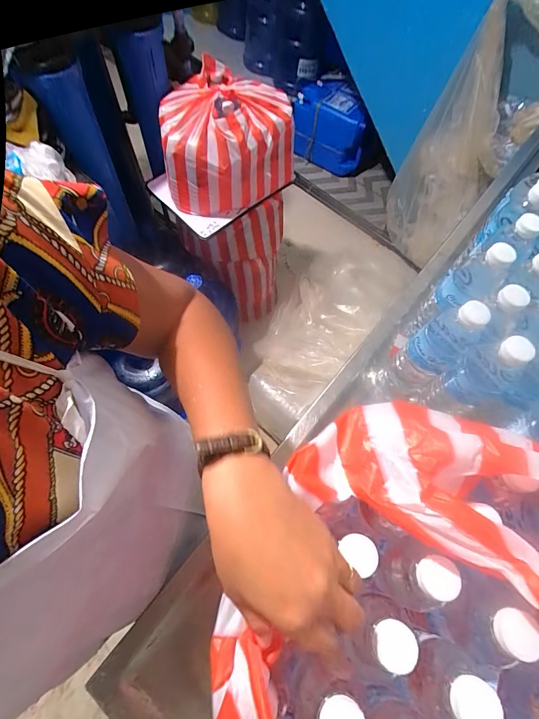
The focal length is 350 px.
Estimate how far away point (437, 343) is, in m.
0.455
